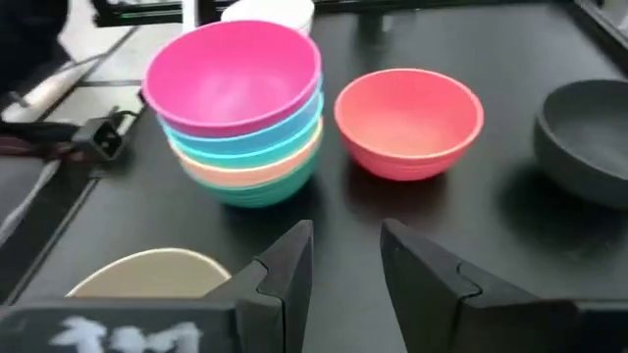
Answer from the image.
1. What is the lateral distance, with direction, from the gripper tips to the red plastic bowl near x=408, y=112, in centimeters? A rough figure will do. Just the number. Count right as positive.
+10
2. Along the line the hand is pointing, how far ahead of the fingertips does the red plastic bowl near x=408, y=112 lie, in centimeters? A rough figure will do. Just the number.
30
